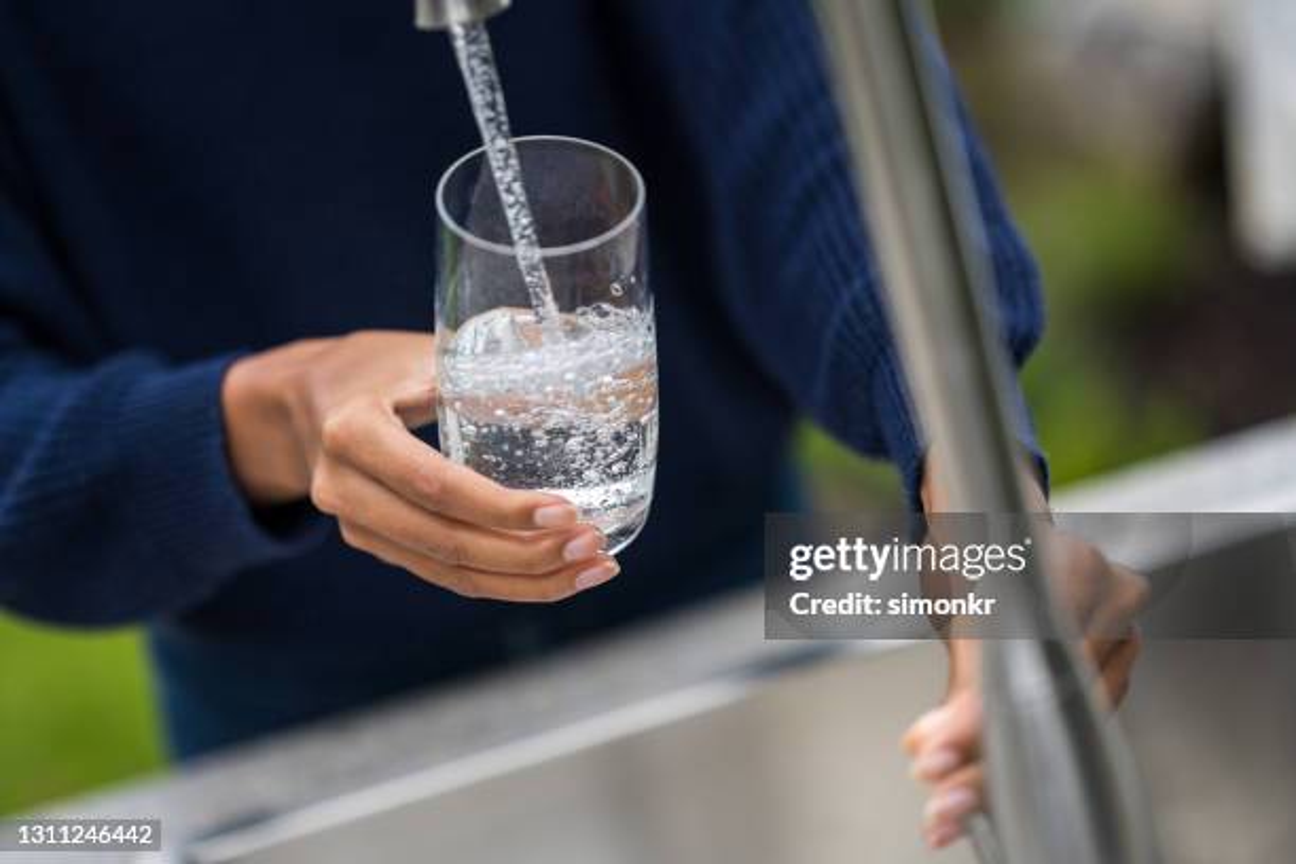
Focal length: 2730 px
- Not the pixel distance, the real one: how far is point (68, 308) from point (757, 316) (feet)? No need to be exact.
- 1 foot.
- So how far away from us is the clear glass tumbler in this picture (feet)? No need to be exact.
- 3 feet.
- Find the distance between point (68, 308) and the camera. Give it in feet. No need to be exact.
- 4 feet.
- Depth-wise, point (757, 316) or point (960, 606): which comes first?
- Point (960, 606).
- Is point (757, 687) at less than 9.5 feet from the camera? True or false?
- True.
